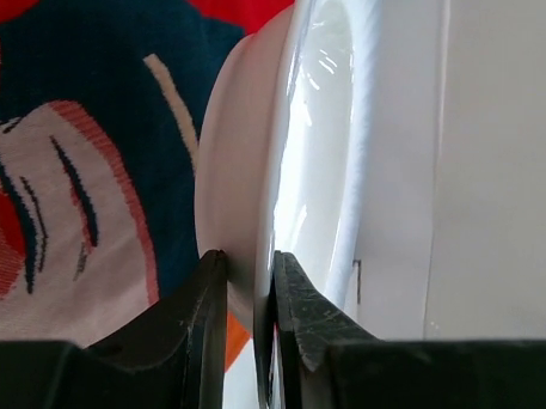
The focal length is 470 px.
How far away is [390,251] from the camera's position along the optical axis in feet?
2.72

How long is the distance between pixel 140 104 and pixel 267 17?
16.3cm

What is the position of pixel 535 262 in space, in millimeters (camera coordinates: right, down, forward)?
(421, 93, 744)

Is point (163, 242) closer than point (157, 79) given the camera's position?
No

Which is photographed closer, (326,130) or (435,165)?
(326,130)

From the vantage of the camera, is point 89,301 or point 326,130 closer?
point 89,301

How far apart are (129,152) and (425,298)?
72.6cm

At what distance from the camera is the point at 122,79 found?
21.8 centimetres

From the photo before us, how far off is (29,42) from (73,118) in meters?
0.03

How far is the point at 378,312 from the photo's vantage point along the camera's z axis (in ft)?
2.89

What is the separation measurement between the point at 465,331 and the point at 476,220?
0.21m

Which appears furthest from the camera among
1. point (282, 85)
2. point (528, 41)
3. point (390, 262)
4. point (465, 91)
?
point (390, 262)

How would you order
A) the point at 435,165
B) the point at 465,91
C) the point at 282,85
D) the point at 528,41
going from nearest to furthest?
the point at 282,85
the point at 528,41
the point at 465,91
the point at 435,165

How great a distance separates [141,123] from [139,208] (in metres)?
0.04

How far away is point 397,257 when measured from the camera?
0.83 meters

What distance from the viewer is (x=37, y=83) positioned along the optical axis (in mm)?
175

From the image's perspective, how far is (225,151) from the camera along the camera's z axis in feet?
0.47

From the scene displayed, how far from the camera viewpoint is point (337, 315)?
0.09 meters

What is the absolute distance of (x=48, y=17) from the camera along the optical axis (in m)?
0.18

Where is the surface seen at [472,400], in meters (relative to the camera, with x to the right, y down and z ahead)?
(0.014, 0.013, 0.032)

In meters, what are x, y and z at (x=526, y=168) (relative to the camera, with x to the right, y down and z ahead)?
(0.384, -0.055, 0.705)

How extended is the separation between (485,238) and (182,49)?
2.156 ft

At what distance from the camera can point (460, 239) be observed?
0.78 metres
